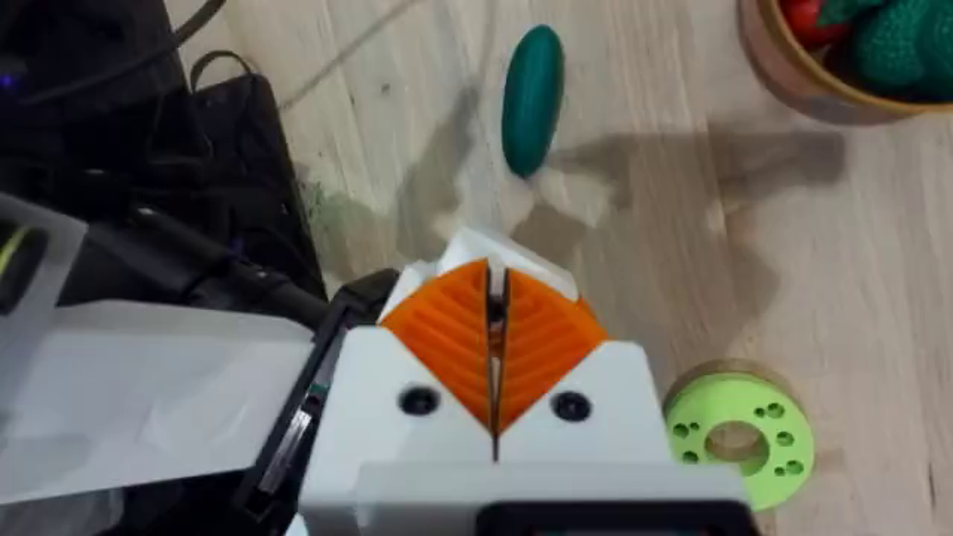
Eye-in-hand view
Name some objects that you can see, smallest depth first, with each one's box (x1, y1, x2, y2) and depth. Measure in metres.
- brown bowl: [739, 0, 953, 124], 0.265 m
- green cucumber: [502, 25, 564, 179], 0.329 m
- lime green plastic ring: [666, 372, 815, 511], 0.343 m

